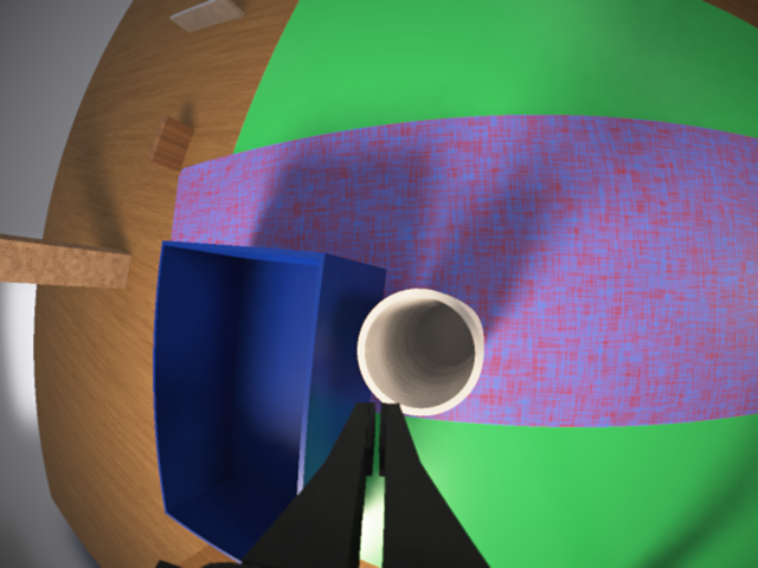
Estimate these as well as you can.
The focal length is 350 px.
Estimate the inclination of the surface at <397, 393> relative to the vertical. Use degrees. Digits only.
2
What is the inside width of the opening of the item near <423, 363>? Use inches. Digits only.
2.2
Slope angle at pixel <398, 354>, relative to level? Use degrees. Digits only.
87
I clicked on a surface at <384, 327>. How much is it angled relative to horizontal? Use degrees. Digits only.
88
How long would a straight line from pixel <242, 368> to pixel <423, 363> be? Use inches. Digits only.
7.3
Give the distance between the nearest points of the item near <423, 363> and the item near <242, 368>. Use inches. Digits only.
0.9
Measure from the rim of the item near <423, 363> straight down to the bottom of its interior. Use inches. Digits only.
3.7
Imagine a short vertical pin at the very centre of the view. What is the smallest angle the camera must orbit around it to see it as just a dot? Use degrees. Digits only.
20
